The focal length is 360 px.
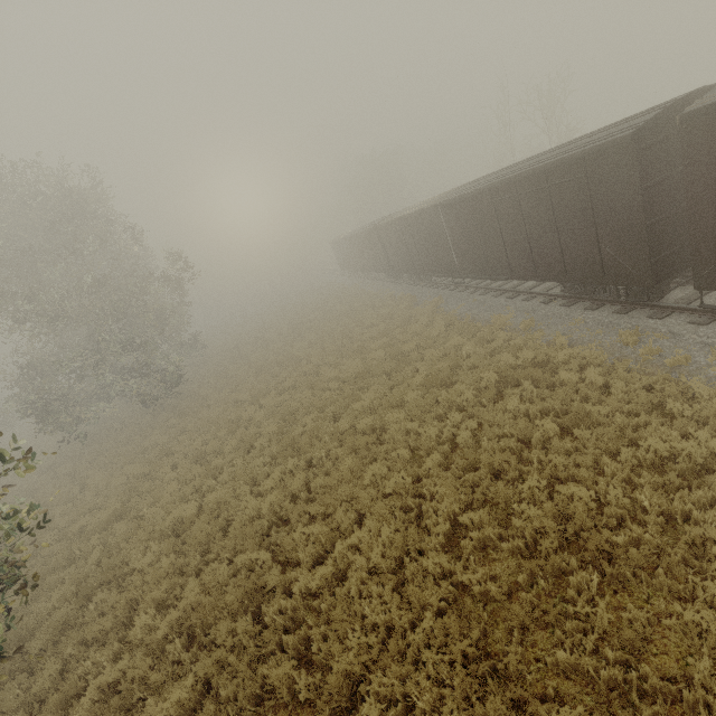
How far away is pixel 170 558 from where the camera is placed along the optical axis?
30.1ft

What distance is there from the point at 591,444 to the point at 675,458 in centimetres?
130

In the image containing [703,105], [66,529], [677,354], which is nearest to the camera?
[703,105]

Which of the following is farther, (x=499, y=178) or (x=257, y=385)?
(x=257, y=385)

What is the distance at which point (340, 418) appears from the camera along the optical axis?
41.5ft

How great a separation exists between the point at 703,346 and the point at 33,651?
1696 centimetres

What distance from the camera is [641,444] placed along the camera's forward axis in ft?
22.3

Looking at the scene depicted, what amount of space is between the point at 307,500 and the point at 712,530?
26.3 feet

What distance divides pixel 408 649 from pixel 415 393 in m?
7.37

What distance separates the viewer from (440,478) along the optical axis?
8.45 meters

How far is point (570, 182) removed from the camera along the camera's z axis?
32.1 ft

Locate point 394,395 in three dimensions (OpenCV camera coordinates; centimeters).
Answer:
(122, 125, 1198)

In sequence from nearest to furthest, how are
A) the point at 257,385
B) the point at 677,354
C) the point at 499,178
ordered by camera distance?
the point at 677,354
the point at 499,178
the point at 257,385

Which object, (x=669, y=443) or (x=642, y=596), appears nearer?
(x=642, y=596)

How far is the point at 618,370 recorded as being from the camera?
8695 mm

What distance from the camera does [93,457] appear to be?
2041 centimetres

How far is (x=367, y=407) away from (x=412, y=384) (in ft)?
5.97

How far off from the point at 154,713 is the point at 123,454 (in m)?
15.1

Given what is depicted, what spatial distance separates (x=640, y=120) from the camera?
8125 mm

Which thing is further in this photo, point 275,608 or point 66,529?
point 66,529

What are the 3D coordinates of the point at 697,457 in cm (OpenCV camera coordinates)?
(588, 171, 620)

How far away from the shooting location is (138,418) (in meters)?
24.8

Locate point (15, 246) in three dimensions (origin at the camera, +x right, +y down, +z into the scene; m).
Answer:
(-18.38, -5.97, 19.19)
